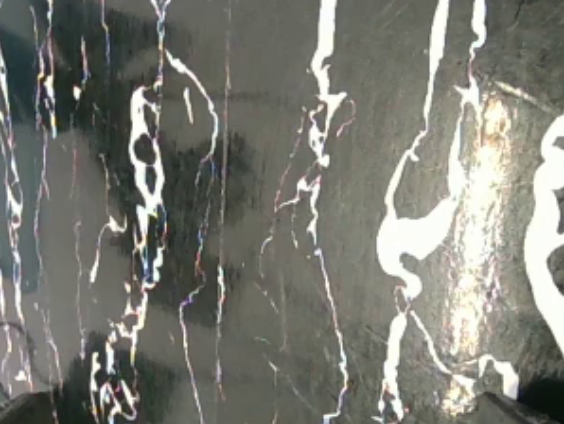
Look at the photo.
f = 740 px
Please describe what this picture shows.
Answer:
The picture shows a close view of a glossy black surface with a marbled pattern of irregular white veins.
Would you say the point at column 299, row 214 or the black marbled table located at column 413, row 80 is farther from the camera?
Answer:
The point at column 299, row 214
Using depth, how far is the black marbled table located at column 413, row 80 from the point at column 324, row 188? In inches, please.
Answer:
~1.5 inches
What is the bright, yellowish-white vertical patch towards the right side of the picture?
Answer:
A reflection of light
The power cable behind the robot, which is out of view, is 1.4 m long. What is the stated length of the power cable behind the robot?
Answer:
The power cable is stated to be 1.4 m long.
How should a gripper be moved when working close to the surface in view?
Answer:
It should be lowered slowly and kept from dragging, so that the glossy finish is not scratched.
Which object has the greater depth, the point at column 364, row 356 or the point at column 559, row 74?
Answer:
The point at column 364, row 356
